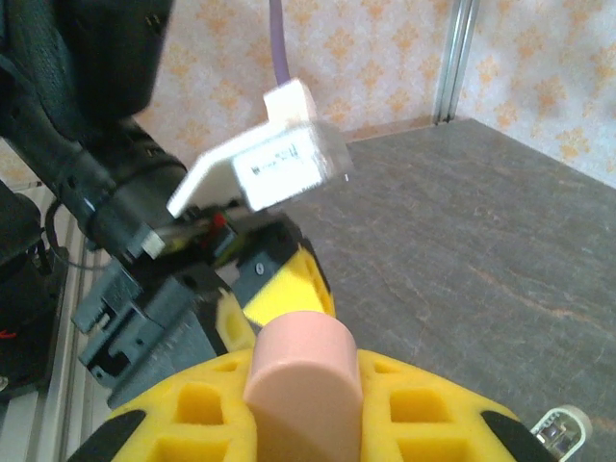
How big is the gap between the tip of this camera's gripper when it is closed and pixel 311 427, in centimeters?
2.7

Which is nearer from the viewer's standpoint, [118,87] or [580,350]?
[118,87]

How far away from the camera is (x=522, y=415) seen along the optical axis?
298 millimetres

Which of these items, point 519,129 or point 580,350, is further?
point 519,129

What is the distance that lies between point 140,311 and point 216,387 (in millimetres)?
81

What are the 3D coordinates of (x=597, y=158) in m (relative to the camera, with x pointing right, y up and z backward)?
(0.442, 0.108, -0.577)

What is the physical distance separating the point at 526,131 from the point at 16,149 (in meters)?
0.743

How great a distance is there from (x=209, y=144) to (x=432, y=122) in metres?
0.506

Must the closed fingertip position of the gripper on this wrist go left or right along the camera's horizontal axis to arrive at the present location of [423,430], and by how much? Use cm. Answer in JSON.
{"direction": "right", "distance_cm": 1.7}

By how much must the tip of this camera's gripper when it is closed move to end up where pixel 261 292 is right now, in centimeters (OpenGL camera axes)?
(-3.1, -0.3, -13.3)

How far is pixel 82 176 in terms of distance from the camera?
0.175 meters

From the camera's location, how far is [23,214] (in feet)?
1.071

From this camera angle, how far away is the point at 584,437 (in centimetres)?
22.1

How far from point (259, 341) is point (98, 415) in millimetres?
315

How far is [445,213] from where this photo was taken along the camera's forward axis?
1.706ft

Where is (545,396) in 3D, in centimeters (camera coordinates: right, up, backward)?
(19.4, -14.0, -30.9)

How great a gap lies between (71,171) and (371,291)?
0.306 meters

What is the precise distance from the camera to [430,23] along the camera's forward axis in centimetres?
72.3

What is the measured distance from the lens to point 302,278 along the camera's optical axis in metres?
0.218

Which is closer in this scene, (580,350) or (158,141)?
(580,350)

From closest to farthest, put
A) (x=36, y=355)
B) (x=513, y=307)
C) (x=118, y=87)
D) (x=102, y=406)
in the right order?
(x=118, y=87) < (x=102, y=406) < (x=36, y=355) < (x=513, y=307)

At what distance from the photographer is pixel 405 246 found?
0.465 m

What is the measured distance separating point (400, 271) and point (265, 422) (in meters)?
0.385

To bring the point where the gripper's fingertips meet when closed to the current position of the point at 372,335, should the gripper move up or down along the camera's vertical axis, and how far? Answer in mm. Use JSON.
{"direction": "down", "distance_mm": 68}

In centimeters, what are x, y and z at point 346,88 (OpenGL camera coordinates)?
(6.7, 27.3, -73.4)

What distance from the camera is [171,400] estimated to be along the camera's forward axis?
66 millimetres

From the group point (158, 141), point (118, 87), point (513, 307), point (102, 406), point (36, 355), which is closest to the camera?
point (118, 87)
